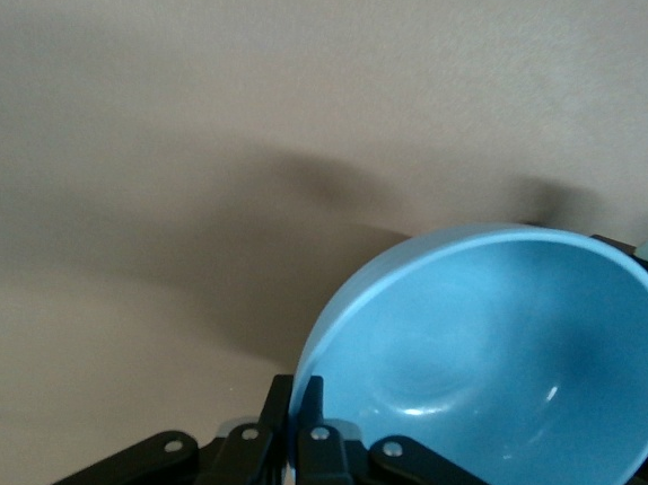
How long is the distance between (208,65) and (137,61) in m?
0.04

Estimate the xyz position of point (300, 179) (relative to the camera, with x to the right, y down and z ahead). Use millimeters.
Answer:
(-13, -35, 246)

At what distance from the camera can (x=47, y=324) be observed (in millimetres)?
271

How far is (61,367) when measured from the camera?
284mm

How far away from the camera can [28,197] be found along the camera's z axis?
0.24 metres

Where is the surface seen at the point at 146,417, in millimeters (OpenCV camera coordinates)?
(-126, 124, 305)

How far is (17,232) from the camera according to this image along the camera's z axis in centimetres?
24.7

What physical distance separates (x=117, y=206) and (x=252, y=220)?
75mm

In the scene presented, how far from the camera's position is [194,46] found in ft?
0.71

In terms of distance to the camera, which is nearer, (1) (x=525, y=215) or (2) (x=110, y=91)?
(2) (x=110, y=91)

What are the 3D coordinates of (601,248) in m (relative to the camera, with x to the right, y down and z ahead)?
(0.080, 0.002, 0.126)

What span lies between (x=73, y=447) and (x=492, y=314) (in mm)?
307

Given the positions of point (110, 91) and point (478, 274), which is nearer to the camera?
point (478, 274)

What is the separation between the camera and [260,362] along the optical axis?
0.29 meters

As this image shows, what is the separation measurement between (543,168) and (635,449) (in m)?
0.16

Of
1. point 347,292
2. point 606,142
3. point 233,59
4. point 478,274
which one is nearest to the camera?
point 347,292

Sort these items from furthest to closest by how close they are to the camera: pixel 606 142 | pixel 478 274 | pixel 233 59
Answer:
pixel 606 142 > pixel 233 59 > pixel 478 274

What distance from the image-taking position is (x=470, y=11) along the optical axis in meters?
0.22

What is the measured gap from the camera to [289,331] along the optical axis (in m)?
0.28

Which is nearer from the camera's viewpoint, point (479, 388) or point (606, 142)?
point (479, 388)

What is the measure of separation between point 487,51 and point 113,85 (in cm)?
19.1

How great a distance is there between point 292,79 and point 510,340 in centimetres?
16.3

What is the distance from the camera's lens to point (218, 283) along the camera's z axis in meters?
0.27
